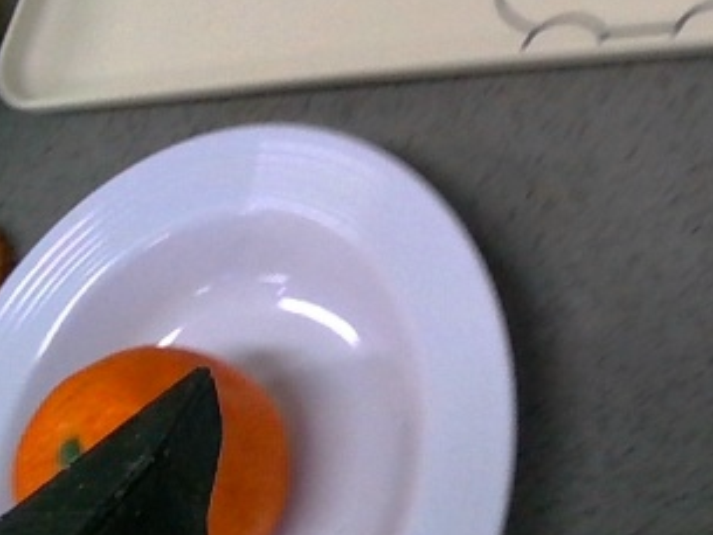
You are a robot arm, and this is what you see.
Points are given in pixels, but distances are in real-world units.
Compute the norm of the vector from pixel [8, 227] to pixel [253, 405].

Around 19.4 cm

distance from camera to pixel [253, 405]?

Around 29.7 cm

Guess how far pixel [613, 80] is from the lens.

Around 30.9 cm

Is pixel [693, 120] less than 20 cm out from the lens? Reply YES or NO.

NO

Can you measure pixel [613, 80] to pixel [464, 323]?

Around 10.6 cm

